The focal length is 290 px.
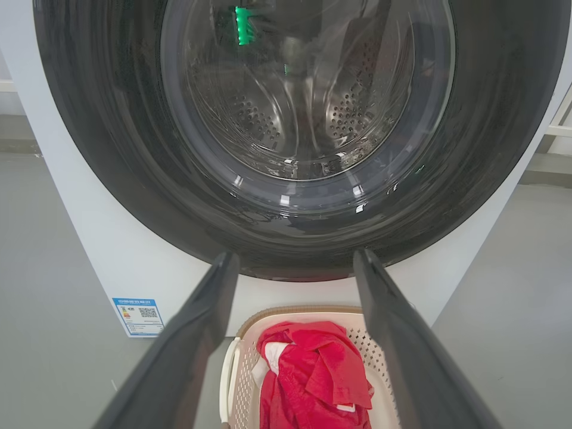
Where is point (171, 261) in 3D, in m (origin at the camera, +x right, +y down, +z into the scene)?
(-0.172, 0.072, 0.447)

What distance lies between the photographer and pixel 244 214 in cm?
42.1

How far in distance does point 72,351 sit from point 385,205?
0.60 m

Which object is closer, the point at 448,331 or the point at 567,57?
the point at 567,57

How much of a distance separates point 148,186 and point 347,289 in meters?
0.35

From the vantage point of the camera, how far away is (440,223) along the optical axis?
39.5cm

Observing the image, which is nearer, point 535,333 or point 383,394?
point 383,394

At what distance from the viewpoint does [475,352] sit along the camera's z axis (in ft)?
2.02

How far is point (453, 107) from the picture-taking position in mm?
341

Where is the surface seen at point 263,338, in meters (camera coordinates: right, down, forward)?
(-0.038, 0.209, 0.483)

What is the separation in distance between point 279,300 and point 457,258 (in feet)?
1.00

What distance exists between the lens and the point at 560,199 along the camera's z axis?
4.180 feet

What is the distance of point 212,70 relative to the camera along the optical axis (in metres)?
0.35

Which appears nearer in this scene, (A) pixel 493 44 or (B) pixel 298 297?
(A) pixel 493 44

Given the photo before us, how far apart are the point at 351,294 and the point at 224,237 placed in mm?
250

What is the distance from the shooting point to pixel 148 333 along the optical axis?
546 mm

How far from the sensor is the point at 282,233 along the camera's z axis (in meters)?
0.43
